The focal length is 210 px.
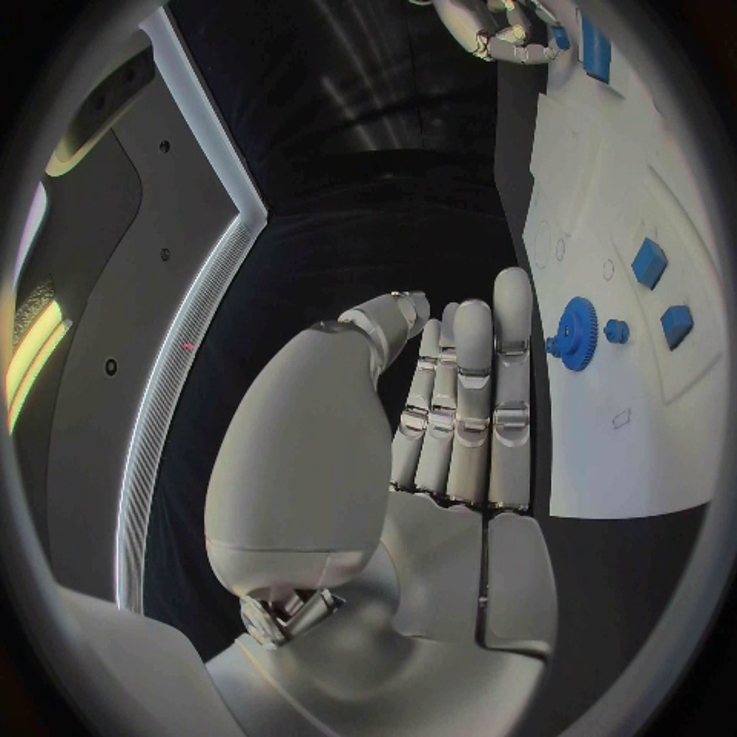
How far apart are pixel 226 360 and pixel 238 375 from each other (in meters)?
0.16

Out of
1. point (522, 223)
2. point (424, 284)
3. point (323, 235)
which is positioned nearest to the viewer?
point (522, 223)

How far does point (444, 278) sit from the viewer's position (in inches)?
30.11

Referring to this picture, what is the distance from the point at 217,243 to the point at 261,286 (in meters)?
0.57

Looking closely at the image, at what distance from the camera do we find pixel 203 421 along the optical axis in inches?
36.03

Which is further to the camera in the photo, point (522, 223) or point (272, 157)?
point (272, 157)

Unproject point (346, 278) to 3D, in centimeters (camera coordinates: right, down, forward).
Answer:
(-11.5, -33.2, 91.4)

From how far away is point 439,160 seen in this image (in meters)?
0.95

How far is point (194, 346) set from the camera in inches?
42.21

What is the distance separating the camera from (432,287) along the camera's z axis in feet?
2.52

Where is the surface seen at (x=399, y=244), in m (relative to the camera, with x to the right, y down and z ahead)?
(0.132, -0.459, 0.888)

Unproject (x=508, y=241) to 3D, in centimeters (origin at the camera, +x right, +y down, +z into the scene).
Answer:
(61.4, -45.4, 73.8)

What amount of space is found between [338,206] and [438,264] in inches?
29.52

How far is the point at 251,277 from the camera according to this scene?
1175 millimetres

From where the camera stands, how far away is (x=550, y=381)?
21.5cm

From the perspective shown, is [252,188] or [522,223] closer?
[522,223]

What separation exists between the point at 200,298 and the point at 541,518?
1.74 m

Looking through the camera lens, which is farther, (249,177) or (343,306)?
(249,177)

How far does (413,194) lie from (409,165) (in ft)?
0.72

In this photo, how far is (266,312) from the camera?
1.01 meters

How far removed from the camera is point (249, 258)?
1.27 m

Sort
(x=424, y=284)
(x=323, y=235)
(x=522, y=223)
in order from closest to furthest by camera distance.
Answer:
(x=522, y=223) → (x=424, y=284) → (x=323, y=235)

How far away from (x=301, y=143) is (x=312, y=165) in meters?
0.15
